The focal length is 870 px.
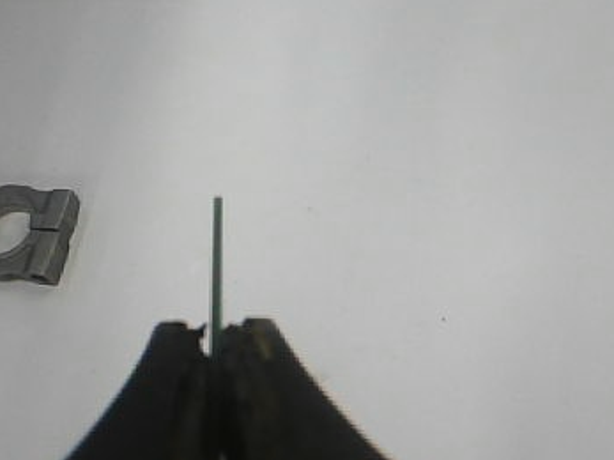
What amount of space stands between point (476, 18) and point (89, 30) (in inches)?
6.96

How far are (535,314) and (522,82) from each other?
3.89 inches

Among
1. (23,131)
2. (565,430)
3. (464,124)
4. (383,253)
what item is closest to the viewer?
(565,430)

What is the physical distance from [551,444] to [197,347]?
0.200 m

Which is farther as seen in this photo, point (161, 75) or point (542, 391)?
point (161, 75)

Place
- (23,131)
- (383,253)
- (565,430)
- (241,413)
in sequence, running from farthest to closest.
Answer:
(23,131) > (383,253) > (565,430) > (241,413)

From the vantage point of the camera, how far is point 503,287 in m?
0.316

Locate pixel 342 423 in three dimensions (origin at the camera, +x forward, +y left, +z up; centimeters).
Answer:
(9.4, -0.4, -2.0)

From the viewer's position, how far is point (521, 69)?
1.175ft

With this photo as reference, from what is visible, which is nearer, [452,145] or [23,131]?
[452,145]

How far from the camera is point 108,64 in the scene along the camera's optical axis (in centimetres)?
38.9

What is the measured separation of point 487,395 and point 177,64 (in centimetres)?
19.3

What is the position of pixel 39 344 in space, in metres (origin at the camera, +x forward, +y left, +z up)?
(0.326, 0.102, -0.044)

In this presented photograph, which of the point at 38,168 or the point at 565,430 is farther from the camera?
the point at 38,168

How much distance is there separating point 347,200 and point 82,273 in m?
0.109

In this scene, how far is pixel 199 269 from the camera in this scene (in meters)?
0.333

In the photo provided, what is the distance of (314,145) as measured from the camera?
35.3 cm

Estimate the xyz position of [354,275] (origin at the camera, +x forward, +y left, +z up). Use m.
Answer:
(0.325, -0.017, -0.016)

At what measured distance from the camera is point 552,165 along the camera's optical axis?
0.336 m

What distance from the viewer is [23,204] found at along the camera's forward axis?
0.347m

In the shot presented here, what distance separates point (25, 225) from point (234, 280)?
9.3 cm

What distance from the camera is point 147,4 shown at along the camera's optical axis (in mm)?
404

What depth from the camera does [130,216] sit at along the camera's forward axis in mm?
349
